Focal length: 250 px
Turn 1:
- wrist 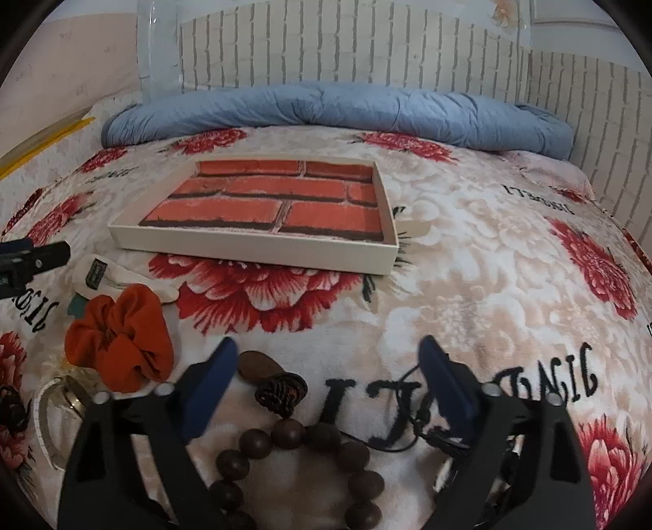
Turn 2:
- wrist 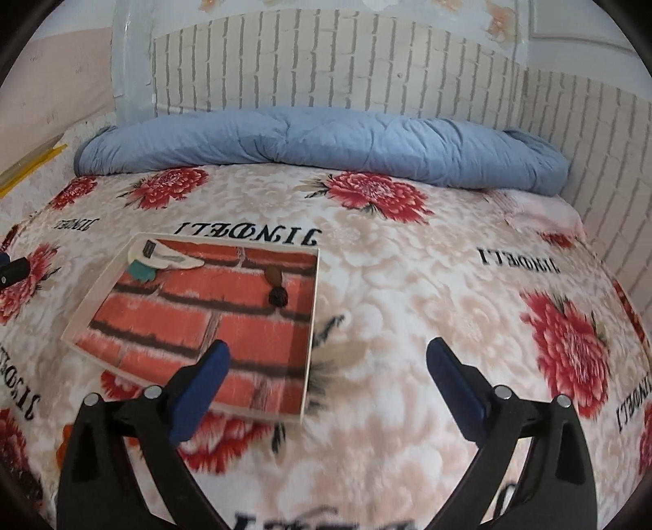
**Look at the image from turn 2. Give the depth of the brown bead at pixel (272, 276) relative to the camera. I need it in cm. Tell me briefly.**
34.4 cm.

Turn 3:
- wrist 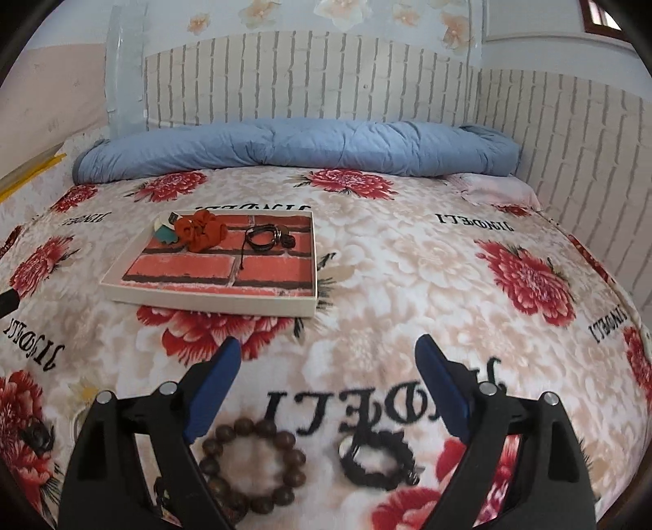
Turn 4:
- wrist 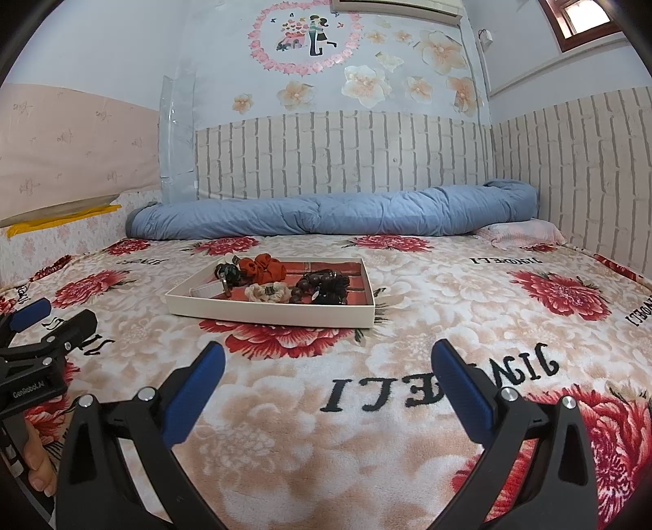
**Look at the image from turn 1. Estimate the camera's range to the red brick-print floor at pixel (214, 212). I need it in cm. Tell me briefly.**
About 29.7 cm.

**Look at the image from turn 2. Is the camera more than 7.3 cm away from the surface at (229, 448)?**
Yes

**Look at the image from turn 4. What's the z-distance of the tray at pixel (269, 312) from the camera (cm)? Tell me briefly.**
Looks like 33.9 cm.

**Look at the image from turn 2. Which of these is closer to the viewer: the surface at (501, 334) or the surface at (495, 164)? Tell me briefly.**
The surface at (501, 334).

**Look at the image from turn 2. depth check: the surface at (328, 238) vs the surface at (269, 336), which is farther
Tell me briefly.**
The surface at (328, 238) lies farther out.

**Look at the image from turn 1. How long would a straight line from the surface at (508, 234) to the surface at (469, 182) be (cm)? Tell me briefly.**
Just about 18.1 cm.

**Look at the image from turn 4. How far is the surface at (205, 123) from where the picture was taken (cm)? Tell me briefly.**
123.9 cm from the camera.

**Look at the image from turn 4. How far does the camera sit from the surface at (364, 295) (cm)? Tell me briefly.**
I'd say 43.8 cm.

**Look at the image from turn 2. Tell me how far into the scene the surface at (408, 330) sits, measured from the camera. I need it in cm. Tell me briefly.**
29.6 cm or so.

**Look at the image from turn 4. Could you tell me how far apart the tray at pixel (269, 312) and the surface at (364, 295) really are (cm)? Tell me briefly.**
That's roughly 17.7 cm.

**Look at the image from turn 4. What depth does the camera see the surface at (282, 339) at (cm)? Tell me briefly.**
Depth: 31.3 cm.

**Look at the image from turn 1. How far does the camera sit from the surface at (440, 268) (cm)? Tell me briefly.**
I'd estimate 24.1 cm.

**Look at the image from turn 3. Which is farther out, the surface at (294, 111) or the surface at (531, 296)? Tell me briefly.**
The surface at (294, 111) is farther.

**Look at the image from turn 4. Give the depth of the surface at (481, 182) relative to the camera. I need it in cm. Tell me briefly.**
Roughly 125.5 cm from the viewpoint.

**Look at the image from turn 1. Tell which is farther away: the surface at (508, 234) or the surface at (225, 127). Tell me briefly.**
It would be the surface at (225, 127).

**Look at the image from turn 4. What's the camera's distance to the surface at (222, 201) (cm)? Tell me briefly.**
The camera is 109.7 cm from the surface at (222, 201).

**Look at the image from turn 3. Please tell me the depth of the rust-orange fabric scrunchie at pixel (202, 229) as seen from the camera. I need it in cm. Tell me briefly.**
Maybe 39.7 cm.

